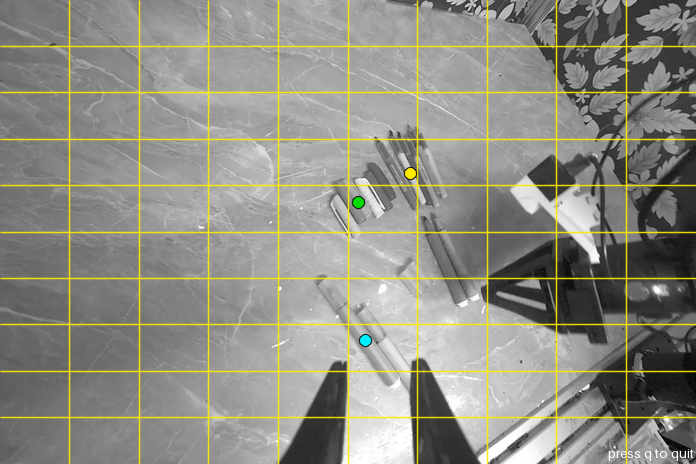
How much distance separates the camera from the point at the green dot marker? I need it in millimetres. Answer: 365 mm
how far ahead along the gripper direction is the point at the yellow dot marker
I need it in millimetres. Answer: 338 mm
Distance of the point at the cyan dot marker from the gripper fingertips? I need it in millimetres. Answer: 223 mm
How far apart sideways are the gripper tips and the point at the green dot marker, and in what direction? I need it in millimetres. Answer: Left: 25 mm
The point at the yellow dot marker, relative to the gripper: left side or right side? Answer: Right
